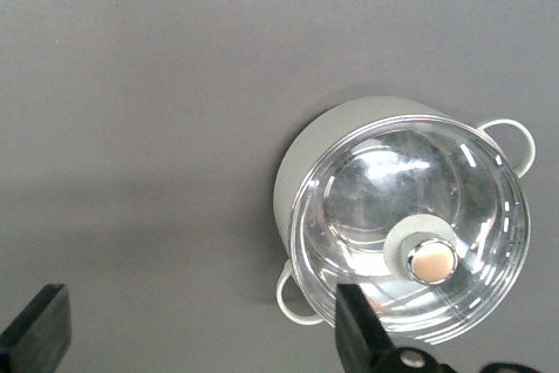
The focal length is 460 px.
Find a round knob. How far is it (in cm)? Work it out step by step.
Pixel: (433, 260)
Opposite edges: (410, 272), (453, 251)
Span in the image = sqrt((453 - 410)**2 + (272 - 251)**2) = 48 px
True span ~ 4.2 cm
Distance = focal length * true span / span in the image = 460 * 4.2 / 48 = 40.2 cm
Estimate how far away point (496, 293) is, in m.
0.467
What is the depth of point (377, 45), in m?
0.546
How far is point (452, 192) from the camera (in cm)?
53.3
